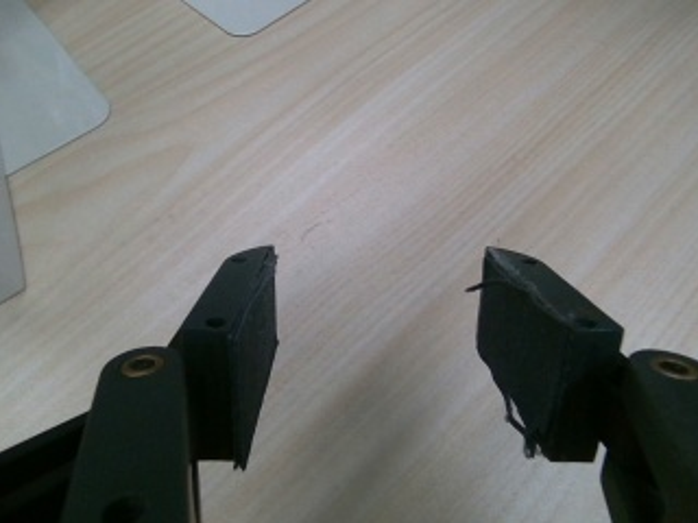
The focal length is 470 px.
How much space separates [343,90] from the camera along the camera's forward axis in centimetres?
18.9

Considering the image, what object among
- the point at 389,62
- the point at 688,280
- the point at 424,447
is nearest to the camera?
the point at 424,447

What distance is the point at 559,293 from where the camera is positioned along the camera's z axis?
0.269 feet

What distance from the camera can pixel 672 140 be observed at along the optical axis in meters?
0.176

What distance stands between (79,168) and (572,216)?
0.176 metres

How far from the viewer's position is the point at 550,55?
0.198m

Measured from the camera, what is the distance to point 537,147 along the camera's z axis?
0.574 ft

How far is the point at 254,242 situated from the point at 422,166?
0.066 meters

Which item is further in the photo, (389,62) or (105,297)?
(389,62)

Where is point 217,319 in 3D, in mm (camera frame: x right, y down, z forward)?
(-21, 9, 75)

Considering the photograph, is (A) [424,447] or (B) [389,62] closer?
(A) [424,447]

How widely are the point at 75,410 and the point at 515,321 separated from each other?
12.0 centimetres

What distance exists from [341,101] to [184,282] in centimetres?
9.3

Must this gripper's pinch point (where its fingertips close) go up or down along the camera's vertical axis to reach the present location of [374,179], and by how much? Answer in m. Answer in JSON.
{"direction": "up", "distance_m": 0.035}

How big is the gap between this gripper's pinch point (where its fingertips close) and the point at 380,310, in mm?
34

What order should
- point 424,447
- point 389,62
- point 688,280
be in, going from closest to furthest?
point 424,447, point 688,280, point 389,62

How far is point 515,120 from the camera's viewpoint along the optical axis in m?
0.181

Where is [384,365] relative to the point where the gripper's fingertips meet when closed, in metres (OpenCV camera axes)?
(0.002, 0.024, 0.025)

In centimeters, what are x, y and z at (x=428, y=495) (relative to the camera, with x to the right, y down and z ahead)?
(2.0, 6.0, 12.1)

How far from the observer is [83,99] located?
0.609 ft

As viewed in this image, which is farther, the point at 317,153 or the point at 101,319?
the point at 317,153

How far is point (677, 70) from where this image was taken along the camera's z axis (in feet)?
0.635

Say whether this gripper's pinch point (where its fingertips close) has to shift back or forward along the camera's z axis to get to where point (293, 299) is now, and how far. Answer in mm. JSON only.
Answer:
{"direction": "forward", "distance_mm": 34}

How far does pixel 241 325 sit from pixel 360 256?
83 millimetres

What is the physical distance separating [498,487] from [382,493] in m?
0.030

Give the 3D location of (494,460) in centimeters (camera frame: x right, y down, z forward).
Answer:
(3.8, 5.3, 12.5)

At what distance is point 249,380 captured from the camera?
3.17 inches
